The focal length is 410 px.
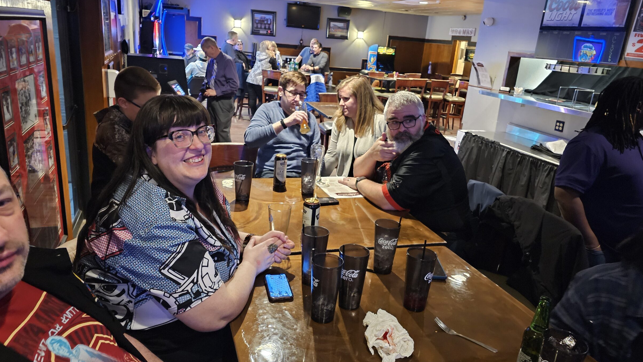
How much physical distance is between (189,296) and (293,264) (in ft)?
1.60

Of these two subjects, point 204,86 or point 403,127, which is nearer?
point 403,127

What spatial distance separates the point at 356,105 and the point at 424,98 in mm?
6869

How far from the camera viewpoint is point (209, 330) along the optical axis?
1169 millimetres

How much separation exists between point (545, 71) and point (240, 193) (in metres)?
4.71

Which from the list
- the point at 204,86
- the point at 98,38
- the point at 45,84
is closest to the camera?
the point at 45,84

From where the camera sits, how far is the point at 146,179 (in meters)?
1.25

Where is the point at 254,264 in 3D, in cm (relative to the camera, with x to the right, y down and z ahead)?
(-22, 28, 134)

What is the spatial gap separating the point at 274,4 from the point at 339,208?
12.9 m

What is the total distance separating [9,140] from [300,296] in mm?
1191

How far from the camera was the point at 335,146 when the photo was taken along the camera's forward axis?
3305mm

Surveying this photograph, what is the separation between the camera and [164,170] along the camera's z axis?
4.35ft

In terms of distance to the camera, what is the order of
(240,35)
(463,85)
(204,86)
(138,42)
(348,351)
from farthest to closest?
1. (240,35)
2. (463,85)
3. (138,42)
4. (204,86)
5. (348,351)

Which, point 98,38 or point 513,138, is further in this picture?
point 513,138

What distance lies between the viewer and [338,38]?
14437mm

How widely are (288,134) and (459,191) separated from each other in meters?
1.39

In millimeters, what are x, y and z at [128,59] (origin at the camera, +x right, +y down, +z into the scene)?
(-2395, -1503, 5015)

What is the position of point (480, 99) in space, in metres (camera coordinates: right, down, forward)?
(2.31, -1.18, 5.90)

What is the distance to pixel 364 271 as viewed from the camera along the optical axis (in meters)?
1.21

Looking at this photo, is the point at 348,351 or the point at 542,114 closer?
the point at 348,351

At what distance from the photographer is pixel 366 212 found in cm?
207

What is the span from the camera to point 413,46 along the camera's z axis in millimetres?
15407

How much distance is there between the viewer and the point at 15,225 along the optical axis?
0.80 meters
